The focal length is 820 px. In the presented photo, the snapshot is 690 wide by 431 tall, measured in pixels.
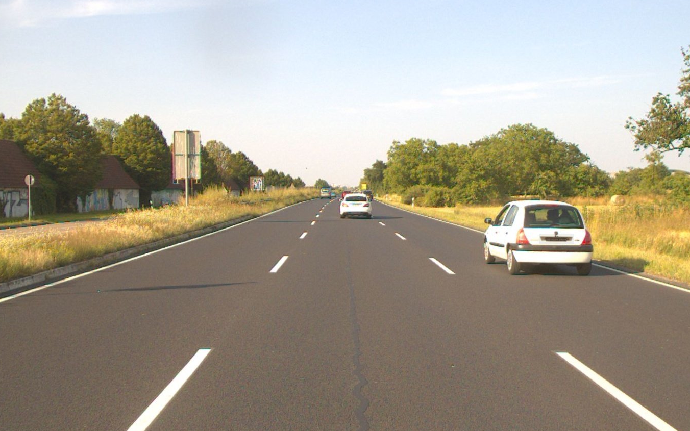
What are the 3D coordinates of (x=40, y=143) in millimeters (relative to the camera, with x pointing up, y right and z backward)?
(6330, -27949, -76474)

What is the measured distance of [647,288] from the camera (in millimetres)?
13703

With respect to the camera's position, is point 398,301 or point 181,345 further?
point 398,301

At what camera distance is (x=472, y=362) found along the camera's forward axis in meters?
7.59

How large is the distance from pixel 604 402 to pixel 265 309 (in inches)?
222

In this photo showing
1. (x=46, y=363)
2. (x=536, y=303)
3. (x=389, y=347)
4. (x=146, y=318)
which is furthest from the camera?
(x=536, y=303)

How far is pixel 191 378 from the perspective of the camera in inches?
277

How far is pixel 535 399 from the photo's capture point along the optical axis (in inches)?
248

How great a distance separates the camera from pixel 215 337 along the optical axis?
885 centimetres

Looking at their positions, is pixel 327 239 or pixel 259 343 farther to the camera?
pixel 327 239

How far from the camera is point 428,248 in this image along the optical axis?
23732mm

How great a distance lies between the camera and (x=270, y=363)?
754 centimetres

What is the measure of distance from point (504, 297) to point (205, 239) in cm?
1596

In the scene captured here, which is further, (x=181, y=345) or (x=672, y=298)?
(x=672, y=298)

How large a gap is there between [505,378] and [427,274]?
29.5 feet

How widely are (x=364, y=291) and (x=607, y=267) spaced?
697 cm

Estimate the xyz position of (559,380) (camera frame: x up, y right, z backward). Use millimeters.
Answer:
(-1309, 1778, -6828)

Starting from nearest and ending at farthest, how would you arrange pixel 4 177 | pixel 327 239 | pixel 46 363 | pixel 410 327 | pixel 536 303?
pixel 46 363 < pixel 410 327 < pixel 536 303 < pixel 327 239 < pixel 4 177

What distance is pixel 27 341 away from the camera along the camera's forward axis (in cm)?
870

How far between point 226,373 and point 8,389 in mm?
1722

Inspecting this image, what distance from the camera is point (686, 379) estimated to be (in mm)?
6955

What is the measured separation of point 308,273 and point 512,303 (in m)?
5.25

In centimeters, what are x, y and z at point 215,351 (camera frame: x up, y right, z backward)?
(-128, -128, -822)
